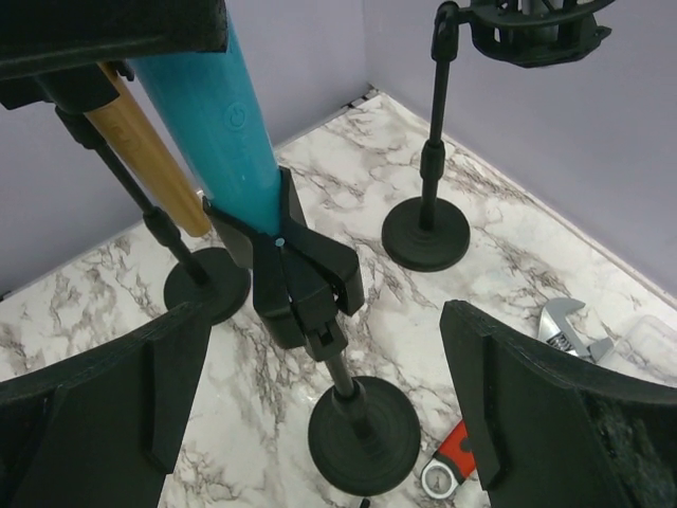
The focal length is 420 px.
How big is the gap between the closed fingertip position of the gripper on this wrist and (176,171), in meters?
0.249

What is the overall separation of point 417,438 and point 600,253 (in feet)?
1.028

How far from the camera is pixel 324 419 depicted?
40.8 centimetres

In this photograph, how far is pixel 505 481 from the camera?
0.308 feet

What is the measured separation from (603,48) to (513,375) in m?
0.417

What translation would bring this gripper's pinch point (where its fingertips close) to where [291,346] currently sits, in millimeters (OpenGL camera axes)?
(-13, -14, -6)

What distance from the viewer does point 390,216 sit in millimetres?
538

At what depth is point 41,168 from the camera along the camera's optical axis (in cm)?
51.7

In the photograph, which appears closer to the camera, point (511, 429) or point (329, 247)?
point (511, 429)

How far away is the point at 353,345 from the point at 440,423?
12.0cm

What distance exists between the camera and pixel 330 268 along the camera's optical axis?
0.145 metres

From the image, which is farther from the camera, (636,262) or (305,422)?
(636,262)

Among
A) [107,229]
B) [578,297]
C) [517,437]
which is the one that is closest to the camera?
[517,437]

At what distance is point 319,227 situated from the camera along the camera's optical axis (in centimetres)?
55.9

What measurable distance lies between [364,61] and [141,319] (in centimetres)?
53.7

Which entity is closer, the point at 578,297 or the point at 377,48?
the point at 578,297

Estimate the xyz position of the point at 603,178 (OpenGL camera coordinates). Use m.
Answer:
(0.288, 0.086, -0.452)

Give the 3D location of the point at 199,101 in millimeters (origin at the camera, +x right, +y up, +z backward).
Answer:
(-44, 48, -128)

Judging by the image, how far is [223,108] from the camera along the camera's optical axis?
0.435 ft

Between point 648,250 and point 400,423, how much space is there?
0.331m

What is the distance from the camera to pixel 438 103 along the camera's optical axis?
36.7cm

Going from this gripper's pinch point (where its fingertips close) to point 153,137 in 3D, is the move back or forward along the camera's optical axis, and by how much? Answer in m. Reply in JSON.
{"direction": "forward", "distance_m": 0.164}

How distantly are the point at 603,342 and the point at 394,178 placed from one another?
32.7 centimetres

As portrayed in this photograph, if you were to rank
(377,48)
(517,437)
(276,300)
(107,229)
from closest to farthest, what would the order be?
(517,437) → (276,300) → (107,229) → (377,48)

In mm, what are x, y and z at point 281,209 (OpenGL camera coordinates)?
(-24, 19, -168)

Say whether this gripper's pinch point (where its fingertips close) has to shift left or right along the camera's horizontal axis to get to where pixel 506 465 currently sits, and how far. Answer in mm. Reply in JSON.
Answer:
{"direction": "right", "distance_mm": 44}

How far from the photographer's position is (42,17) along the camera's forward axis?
0.089 metres
